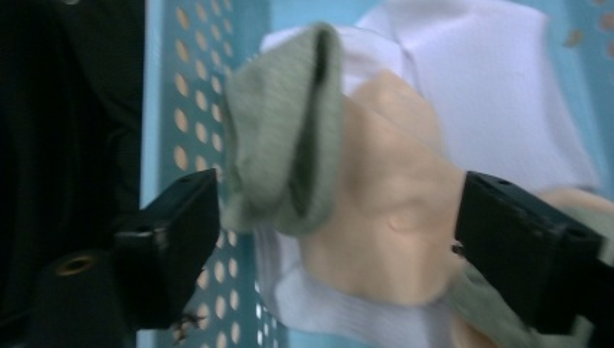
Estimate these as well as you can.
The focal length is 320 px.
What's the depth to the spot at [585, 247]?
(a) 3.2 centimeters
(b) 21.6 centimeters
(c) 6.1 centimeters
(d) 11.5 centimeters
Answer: (c)
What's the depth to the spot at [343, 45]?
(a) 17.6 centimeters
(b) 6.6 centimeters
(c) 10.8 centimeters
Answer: (a)
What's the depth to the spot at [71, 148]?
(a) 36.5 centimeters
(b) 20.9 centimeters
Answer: (b)
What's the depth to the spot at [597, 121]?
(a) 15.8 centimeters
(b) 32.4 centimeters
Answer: (a)
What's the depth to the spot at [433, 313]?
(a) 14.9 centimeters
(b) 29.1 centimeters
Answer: (a)
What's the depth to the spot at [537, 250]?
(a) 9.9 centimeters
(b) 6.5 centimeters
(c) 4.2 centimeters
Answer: (b)
